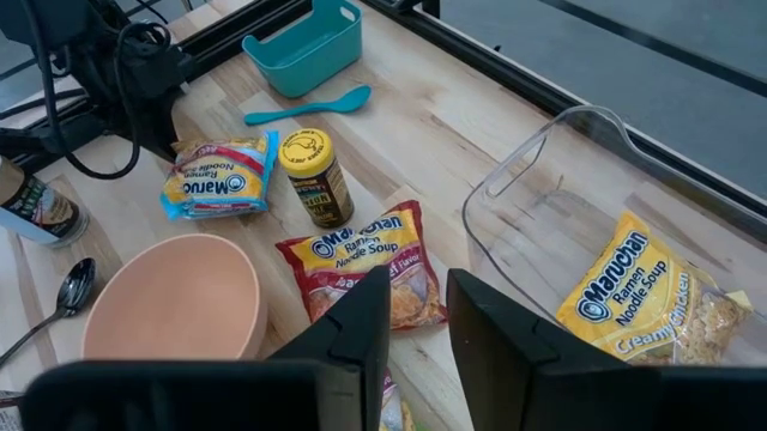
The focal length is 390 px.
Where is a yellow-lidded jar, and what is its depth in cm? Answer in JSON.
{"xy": [307, 156], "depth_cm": 33.6}
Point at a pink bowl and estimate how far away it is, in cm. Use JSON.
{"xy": [180, 307], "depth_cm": 37.4}
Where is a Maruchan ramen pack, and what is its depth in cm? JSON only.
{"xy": [217, 181], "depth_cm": 42.0}
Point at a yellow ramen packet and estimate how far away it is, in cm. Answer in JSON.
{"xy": [648, 309], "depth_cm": 28.4}
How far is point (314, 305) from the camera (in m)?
0.34
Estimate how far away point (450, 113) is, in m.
0.49
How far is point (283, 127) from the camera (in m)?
0.51
